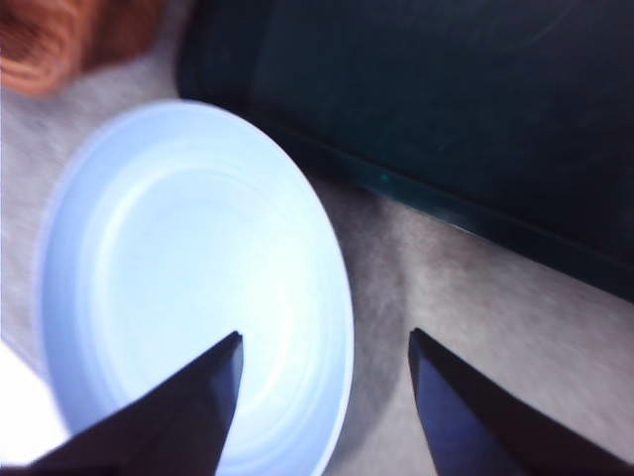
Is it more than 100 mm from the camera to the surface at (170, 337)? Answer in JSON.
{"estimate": true}
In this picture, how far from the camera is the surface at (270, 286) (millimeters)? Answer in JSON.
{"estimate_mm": 209}
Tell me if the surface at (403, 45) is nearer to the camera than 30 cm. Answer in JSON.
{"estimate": true}
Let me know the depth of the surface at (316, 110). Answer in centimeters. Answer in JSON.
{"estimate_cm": 19.5}
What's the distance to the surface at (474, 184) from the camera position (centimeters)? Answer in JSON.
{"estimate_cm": 16.4}
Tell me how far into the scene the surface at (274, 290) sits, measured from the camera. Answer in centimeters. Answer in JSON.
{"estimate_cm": 20.8}
